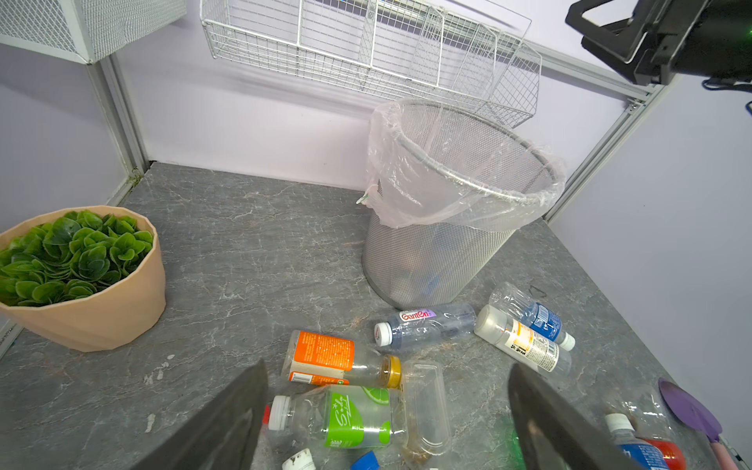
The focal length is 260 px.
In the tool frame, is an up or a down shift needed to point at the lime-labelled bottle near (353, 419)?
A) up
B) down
B) down

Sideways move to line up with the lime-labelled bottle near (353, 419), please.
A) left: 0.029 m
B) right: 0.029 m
A) left: 0.029 m

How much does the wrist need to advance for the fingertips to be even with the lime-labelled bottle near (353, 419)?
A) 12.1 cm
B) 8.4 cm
A) 12.1 cm

